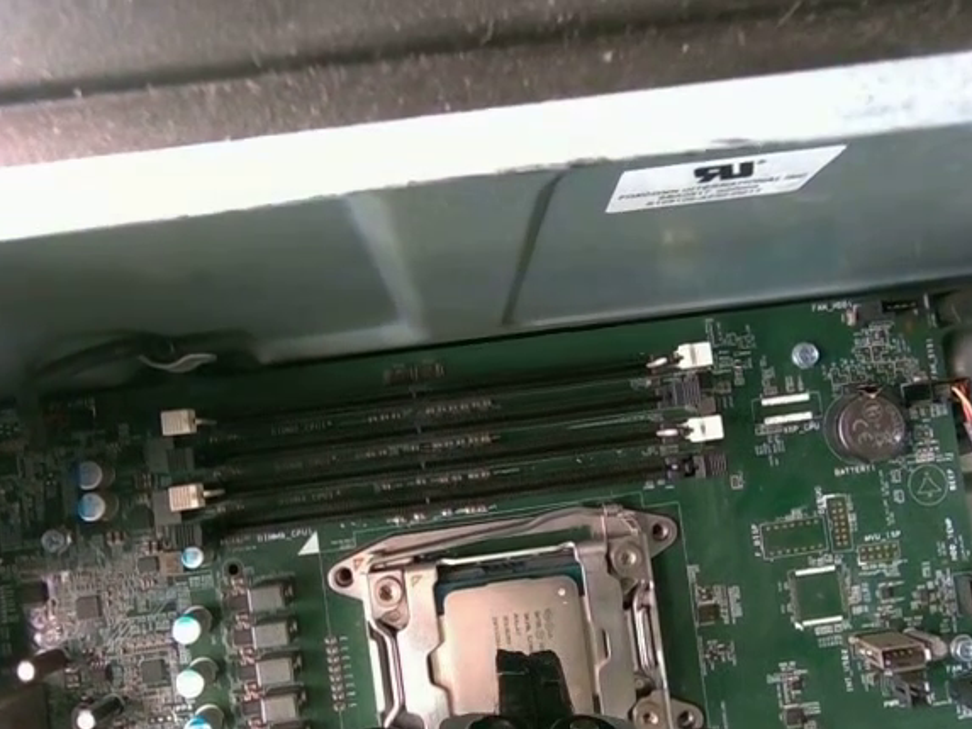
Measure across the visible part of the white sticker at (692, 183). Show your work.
Real span ≈ 3.0 cm
Endpoints: (612, 193), (823, 167)
Apparent span = √((823 - 612)² + (193 - 167)²) = 213 px
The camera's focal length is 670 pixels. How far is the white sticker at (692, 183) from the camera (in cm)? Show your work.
Depth = focal length · real span / apparent span = 670 · 3.0 / 213 = 9.4 cm
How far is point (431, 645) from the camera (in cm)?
18.9
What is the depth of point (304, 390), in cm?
19.8
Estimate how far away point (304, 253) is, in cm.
11.7
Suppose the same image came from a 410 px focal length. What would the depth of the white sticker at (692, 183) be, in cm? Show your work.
Depth = focal length · real span / apparent span = 410 · 3.0 / 213 = 5.8 cm
